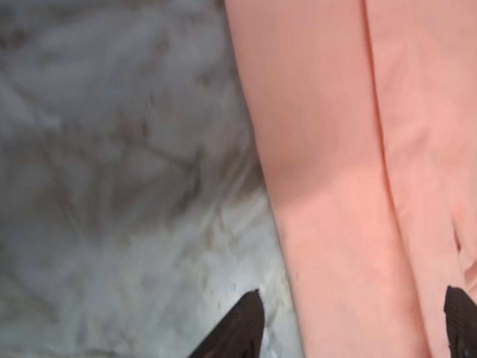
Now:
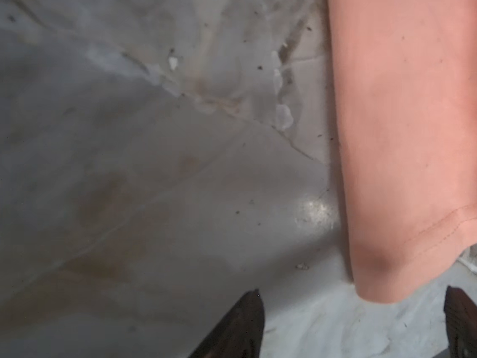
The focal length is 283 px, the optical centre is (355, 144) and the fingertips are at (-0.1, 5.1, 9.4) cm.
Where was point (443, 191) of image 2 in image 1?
out of view
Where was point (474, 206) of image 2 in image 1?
out of view
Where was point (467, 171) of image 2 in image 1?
[406, 351]
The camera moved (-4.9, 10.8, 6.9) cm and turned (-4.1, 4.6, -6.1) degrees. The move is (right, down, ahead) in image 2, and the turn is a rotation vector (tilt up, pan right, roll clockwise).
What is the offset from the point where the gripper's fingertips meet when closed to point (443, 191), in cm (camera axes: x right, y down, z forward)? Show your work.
Match in image 1: out of view, so can't triangulate
Depth by eye ≈ 12.7 cm
Right of the camera ≈ 3.9 cm
Down from the camera ≈ 1.9 cm
Offset = (right, down, depth) - fingertips = (3.9, 1.9, 12.7) - (-0.1, 5.1, 9.4) = (4.0, -3.2, 3.3) cm
Between the fingers? no
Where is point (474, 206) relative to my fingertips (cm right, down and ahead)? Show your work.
Match in image 1: out of view, so can't triangulate
Depth by eye ≈ 13.8 cm
Right of the camera ≈ 5.8 cm
Down from the camera ≈ 2.8 cm
Offset = (right, down, depth) - fingertips = (5.8, 2.8, 13.8) - (-0.1, 5.1, 9.4) = (5.9, -2.3, 4.4) cm
Between the fingers? no
